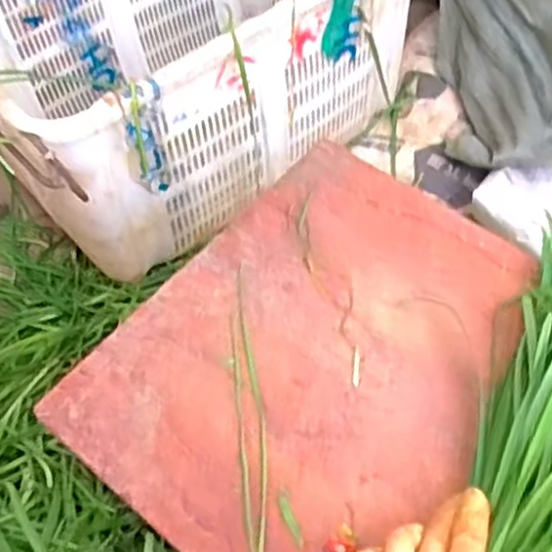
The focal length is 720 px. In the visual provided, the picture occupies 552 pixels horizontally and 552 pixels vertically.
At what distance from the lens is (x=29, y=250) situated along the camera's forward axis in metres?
1.163

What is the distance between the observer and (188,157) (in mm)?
964

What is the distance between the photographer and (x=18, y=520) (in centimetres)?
58.8

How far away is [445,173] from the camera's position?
116.5 cm

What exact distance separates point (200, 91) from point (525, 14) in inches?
26.17

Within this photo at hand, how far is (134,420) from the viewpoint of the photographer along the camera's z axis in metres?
0.562

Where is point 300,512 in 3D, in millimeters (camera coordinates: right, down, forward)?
(17, 166, 526)

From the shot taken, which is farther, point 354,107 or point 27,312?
point 354,107

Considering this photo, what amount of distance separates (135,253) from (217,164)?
0.174 m

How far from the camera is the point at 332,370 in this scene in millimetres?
589

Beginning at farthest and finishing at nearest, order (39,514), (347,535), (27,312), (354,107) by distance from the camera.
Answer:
1. (354,107)
2. (27,312)
3. (39,514)
4. (347,535)

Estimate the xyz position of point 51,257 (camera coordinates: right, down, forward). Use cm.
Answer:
(-36.2, -2.9, 114.6)

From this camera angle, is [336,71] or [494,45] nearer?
[336,71]

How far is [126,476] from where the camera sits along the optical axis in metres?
0.536

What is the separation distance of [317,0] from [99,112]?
34.4cm

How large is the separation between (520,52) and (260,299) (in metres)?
0.861

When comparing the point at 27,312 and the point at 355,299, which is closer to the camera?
the point at 355,299

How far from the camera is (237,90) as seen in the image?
0.945 m

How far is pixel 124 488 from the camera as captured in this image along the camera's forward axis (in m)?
0.531

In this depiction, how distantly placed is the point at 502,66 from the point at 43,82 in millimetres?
805

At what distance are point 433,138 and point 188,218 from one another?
1.448 feet

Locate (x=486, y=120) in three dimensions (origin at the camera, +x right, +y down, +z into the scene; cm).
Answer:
(33.9, -25.2, 117.1)

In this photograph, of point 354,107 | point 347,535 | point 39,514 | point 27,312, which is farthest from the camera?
point 354,107
